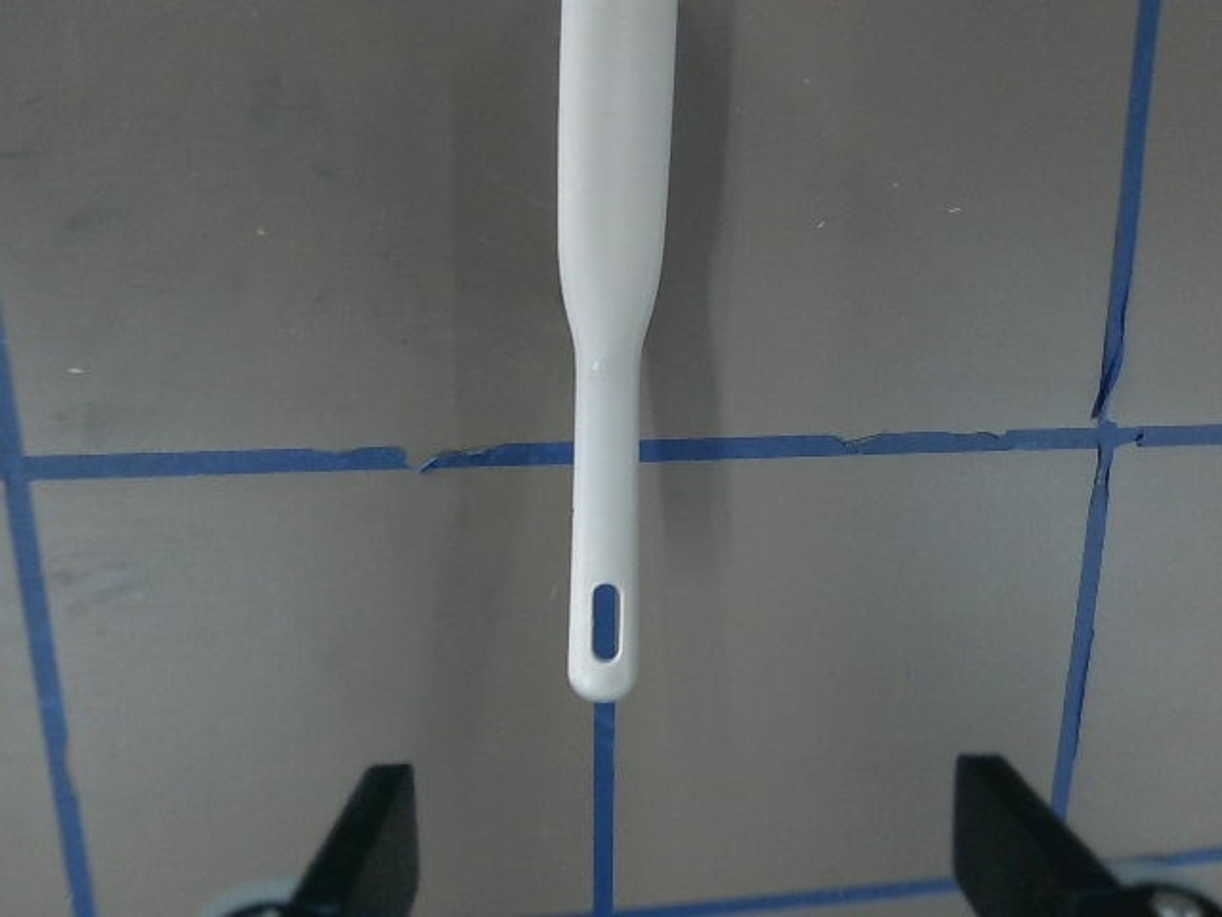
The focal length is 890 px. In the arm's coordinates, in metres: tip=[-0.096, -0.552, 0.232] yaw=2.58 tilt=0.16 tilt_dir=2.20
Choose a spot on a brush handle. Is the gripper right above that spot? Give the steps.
Brush handle: at (617, 42)
Where the gripper would land: (587, 553)
Offset right in the picture ≈ 0.016 m
Offset up in the picture ≈ 0.173 m
Picture right, in the arm's axes = (cos(yaw), sin(yaw)) = (cos(2.58), sin(2.58)) = (-0.846, 0.533)
Picture up, in the arm's axes = (-sin(yaw), cos(yaw)) = (-0.533, -0.846)
Move = offset right · picture right + offset up · picture up = 0.016 · (-0.846, 0.533) + 0.173 · (-0.533, -0.846) = (-0.106, -0.138) m
Target = tip + move = (-0.096, -0.552) + (-0.106, -0.138) = (-0.202, -0.690) m
Length of the move = √((-0.106)² + (-0.138)²) = 0.174 m
Lined up (within 0.02 m)? 0.174 ≥ 0.02, so no
